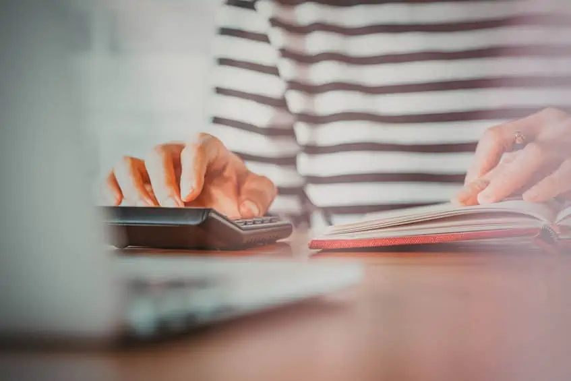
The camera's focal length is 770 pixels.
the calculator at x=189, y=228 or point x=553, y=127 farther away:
point x=553, y=127
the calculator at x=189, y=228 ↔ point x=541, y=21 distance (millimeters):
323
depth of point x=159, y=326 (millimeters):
367
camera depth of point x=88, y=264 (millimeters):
360
